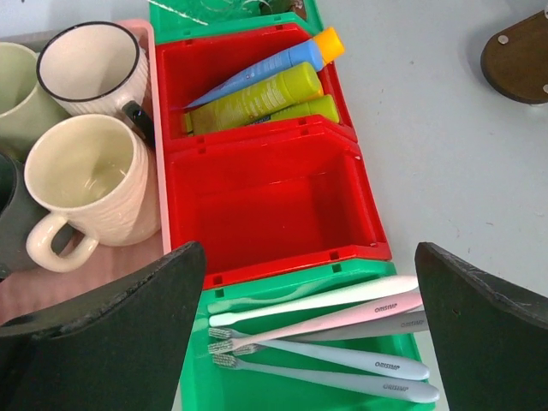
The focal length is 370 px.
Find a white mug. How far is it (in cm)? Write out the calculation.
Position in the image: (92, 163)
Opposite edges: (90, 115), (93, 250)
Size in pixels = √((93 − 90)² + (250 − 115)²) = 135 px
Actual size ≈ 12.2 cm
Depth = focal length × actual size / size in pixels = 370 × 12.2 / 135 = 33.4 cm
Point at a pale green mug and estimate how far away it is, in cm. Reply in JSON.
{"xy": [6, 90], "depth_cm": 36.0}
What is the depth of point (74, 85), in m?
0.336
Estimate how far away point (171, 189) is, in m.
0.296
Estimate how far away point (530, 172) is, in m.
0.392
